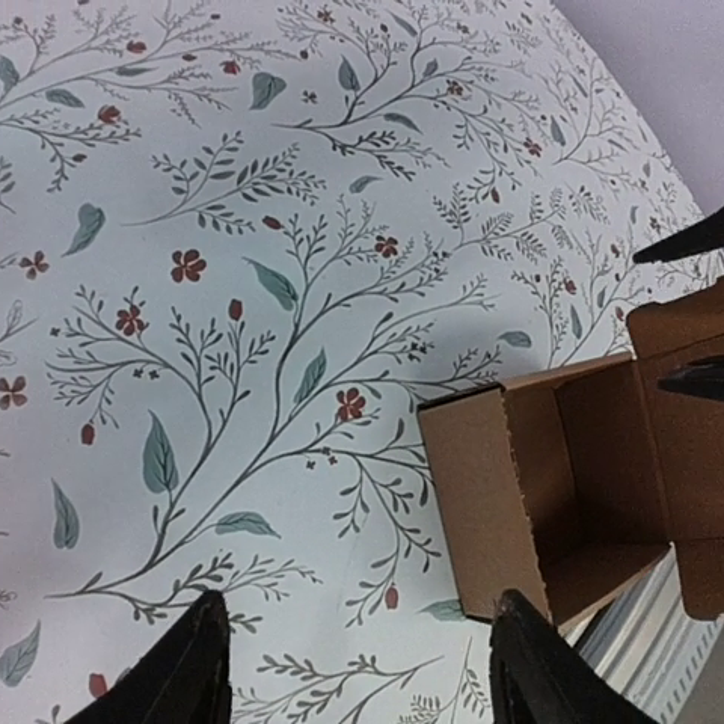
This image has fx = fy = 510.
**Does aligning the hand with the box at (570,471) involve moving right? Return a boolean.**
True

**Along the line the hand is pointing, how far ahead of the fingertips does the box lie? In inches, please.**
Around 6.6 inches forward.

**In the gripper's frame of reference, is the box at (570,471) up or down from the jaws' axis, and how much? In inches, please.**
It's 3.7 inches down.

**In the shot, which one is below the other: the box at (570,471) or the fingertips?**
In the shot, the fingertips are below the box at (570,471).

